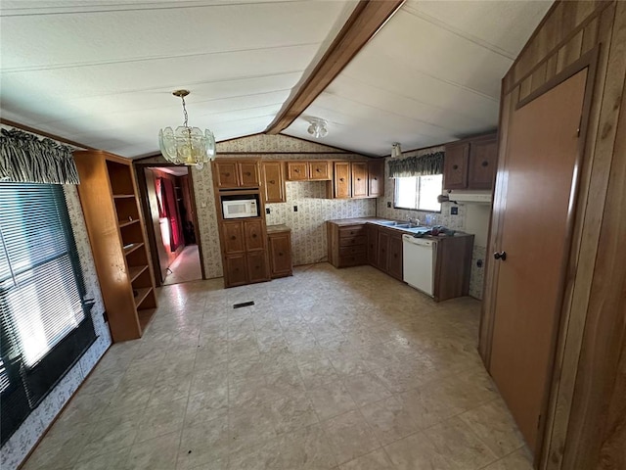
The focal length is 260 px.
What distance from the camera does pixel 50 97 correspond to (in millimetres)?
1536

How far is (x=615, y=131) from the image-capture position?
94 cm

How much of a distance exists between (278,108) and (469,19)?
215 cm

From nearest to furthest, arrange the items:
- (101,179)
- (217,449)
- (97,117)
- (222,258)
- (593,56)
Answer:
(593,56) < (217,449) < (97,117) < (101,179) < (222,258)

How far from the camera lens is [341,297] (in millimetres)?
3578

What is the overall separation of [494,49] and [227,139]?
12.5ft

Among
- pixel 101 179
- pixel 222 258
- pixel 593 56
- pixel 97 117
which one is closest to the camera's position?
pixel 593 56

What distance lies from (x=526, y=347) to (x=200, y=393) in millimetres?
2301

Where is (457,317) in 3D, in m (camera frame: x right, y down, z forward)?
(1.65, 0.95, 2.93)

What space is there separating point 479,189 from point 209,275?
4327 millimetres

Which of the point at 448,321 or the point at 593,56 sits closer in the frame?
the point at 593,56

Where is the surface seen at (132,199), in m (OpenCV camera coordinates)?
(-2.23, -0.44, 3.16)

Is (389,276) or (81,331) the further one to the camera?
(389,276)

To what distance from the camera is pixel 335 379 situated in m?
2.08

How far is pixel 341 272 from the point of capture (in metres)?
4.59

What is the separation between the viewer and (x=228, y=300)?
12.0 feet

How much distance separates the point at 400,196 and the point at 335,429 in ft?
12.9

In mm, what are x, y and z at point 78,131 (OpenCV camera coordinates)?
(-2021, -890, 2201)

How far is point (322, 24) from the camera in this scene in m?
1.45

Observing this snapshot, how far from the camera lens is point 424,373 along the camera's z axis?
2105 mm

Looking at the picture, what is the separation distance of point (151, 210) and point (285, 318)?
3.07 metres

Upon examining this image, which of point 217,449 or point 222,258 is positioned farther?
point 222,258

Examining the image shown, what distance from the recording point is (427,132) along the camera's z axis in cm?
319
